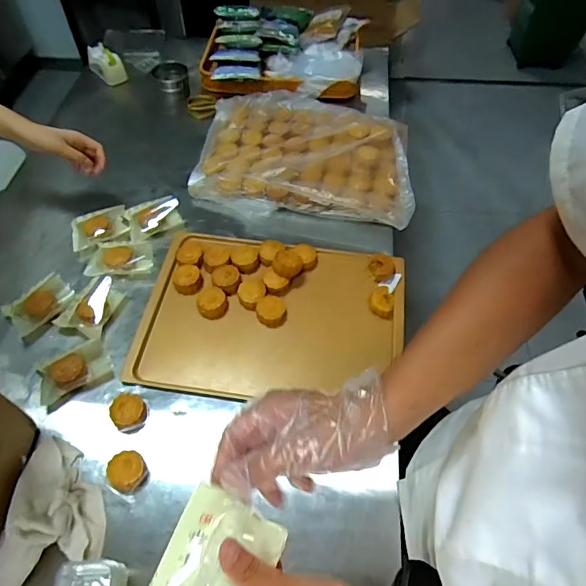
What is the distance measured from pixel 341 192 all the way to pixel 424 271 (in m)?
0.971

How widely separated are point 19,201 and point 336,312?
2.460 ft

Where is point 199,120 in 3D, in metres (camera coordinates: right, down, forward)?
(-0.221, -0.406, 1.095)

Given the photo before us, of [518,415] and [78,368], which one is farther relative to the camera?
[78,368]

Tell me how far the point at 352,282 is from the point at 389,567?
0.447m

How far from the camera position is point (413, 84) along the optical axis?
2.584 m

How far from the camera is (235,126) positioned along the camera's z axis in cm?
104.6

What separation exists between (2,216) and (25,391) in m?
0.507

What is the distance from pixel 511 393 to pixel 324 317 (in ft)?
1.687

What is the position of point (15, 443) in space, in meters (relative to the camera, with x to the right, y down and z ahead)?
(-0.376, 0.203, 0.628)

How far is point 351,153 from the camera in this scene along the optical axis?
0.952 meters

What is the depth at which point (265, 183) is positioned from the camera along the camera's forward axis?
911mm

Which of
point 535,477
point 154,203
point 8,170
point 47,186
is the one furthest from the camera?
point 8,170

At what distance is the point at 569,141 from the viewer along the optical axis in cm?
34.0

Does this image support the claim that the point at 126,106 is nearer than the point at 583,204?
No

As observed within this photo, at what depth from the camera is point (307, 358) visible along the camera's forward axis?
2.679 feet

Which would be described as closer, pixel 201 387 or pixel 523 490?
pixel 523 490

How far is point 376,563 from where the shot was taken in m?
0.594

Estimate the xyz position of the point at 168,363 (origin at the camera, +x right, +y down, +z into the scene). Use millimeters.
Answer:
(-204, 116, 758)

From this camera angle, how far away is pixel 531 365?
32.3 centimetres

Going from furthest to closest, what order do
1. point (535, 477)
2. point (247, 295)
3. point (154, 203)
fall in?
point (154, 203) → point (247, 295) → point (535, 477)

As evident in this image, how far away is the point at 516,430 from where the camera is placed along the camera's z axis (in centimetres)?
32.0

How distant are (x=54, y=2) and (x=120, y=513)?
2.536 meters
